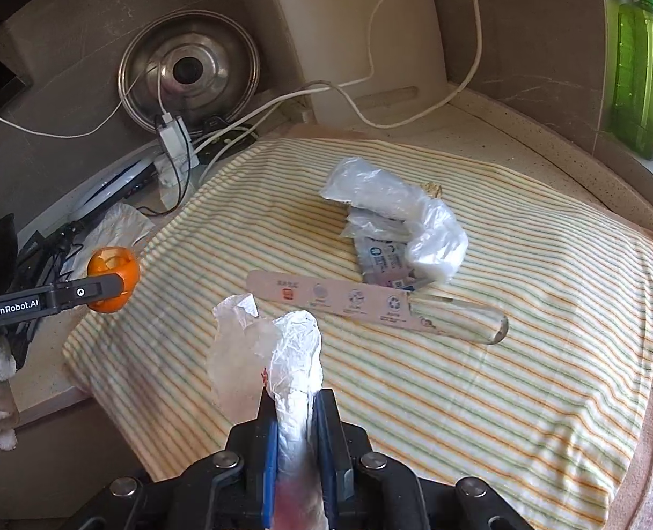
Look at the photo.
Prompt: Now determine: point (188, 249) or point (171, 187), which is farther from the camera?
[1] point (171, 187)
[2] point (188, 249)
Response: [1]

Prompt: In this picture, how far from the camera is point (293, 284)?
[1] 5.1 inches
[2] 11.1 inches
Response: [2]

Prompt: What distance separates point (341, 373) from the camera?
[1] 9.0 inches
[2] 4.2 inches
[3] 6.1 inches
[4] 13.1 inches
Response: [1]

